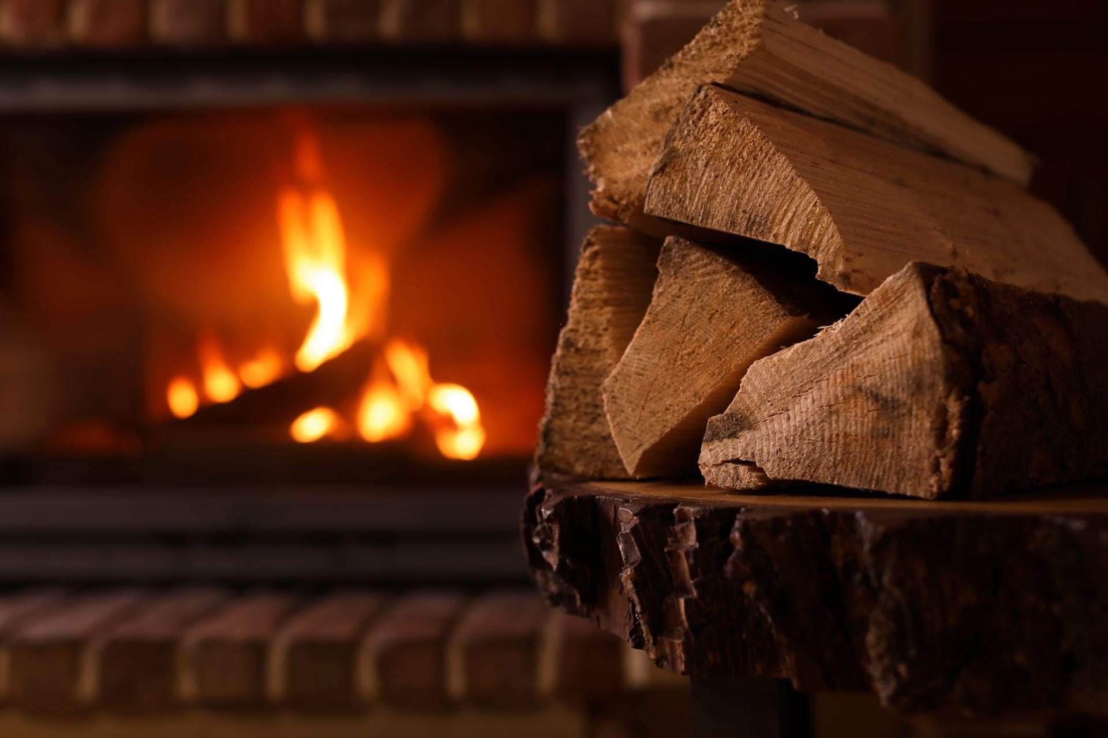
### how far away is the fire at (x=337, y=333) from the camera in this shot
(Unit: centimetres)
148.2cm.

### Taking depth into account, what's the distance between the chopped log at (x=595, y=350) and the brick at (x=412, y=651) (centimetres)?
42.7cm.

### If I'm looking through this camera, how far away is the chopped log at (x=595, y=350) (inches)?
36.0in.

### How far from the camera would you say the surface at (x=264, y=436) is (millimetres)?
1402mm.

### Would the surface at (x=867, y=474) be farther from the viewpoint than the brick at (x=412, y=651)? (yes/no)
No.

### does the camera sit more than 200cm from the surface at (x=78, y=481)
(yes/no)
No.

